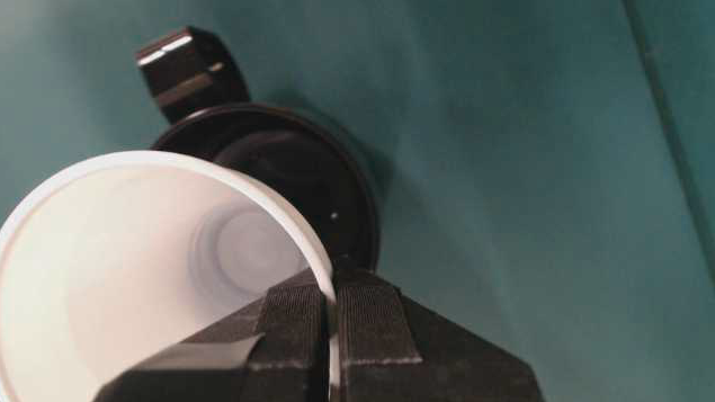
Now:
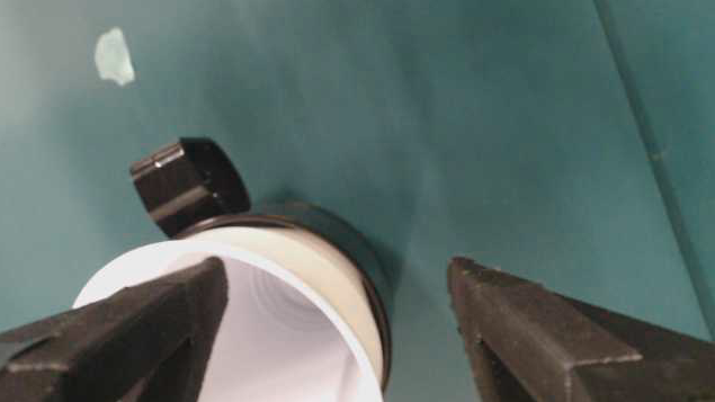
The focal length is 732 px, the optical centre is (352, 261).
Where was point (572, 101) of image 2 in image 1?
[566, 3]
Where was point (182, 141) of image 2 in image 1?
[189, 28]
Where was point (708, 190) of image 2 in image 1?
[698, 92]
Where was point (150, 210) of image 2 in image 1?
[155, 94]
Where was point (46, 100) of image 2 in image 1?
[46, 5]
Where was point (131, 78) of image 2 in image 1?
out of view
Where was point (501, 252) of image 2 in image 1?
[496, 155]
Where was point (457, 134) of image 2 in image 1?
[453, 36]
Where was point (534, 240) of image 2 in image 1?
[527, 142]
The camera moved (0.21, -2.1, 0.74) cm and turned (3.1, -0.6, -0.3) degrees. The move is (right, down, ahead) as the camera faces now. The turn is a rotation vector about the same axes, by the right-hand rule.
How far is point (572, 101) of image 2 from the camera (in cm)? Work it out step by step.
Match in image 1: (566, 3)
Lens distortion: small
Without the rotation = (566, 3) rotated by (-3.1, 0.6, 0.3) degrees = (572, 47)
Shift in y = 47 - 101 = -54 px
Pixels from centre = 47 - 261 = -214 px
Depth = (focal length × move down - pixels from centre × move ahead) / shift = (732 × (-2.1) - (-214) × 0.74) / (-54) = (-1537.2 - (-158.36)) / (-54) = -1378.84 / (-54) = 25.5 cm
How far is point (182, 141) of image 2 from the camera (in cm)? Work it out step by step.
Match in image 1: (189, 28)
Lens distortion: small
Without the rotation = (189, 28) rotated by (-3.1, 0.6, 0.3) degrees = (201, 71)
Shift in y = 71 - 141 = -70 px
Pixels from centre = 71 - 261 = -190 px
Depth = (focal length × move down - pixels from centre × move ahead) / shift = (732 × (-2.1) - (-190) × 0.74) / (-70) = (-1537.2 - (-140.6)) / (-70) = -1396.6 / (-70) = 20.0 cm
